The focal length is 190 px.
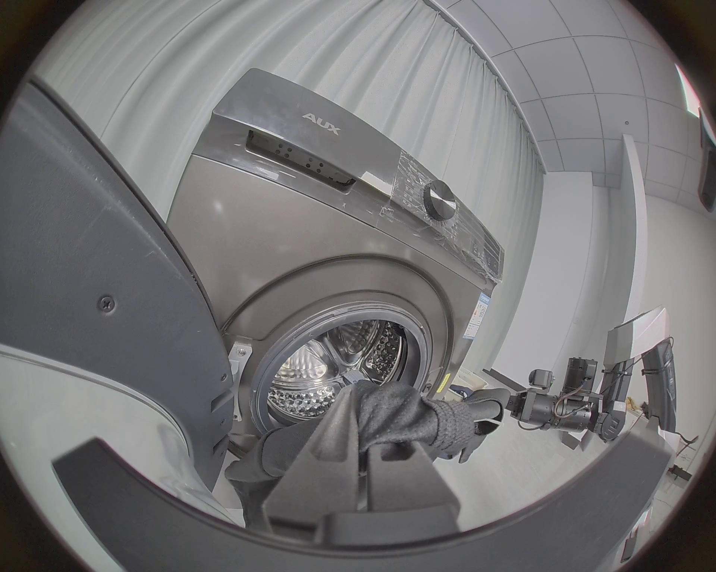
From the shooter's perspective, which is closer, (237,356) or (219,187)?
(219,187)

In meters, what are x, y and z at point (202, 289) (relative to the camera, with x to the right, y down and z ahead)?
(-0.116, 0.003, 0.122)

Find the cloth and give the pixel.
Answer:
(396, 417)

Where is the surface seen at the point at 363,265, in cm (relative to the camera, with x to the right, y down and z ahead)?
(0.7, -2.5, 24.3)

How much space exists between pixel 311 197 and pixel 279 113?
0.309 feet

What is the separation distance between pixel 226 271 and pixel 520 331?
2715 millimetres

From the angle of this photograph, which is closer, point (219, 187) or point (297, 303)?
point (219, 187)

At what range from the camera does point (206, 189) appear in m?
0.14

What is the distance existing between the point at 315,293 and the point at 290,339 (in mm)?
64

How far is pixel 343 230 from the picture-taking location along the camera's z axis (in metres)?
0.21

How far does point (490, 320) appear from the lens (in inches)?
63.41

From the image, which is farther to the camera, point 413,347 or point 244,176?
point 413,347

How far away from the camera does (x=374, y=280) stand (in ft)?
0.85

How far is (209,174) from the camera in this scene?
138 millimetres

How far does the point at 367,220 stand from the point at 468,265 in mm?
225

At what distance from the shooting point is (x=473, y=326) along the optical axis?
0.40 meters

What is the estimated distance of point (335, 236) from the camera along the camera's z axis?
0.21m

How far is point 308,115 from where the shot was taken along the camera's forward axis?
0.16m
